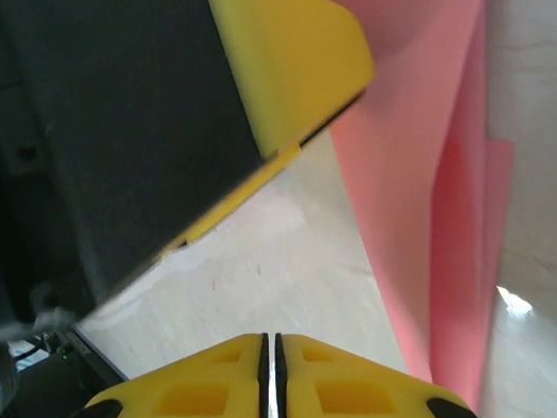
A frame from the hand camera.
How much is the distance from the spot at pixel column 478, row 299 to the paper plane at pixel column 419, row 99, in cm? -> 5.0cm
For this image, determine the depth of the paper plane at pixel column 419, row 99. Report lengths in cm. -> 9.8cm
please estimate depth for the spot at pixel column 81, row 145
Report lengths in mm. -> 63mm
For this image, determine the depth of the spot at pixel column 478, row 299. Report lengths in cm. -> 10.3cm
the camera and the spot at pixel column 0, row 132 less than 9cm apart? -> yes
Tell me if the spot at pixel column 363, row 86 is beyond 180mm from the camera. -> no
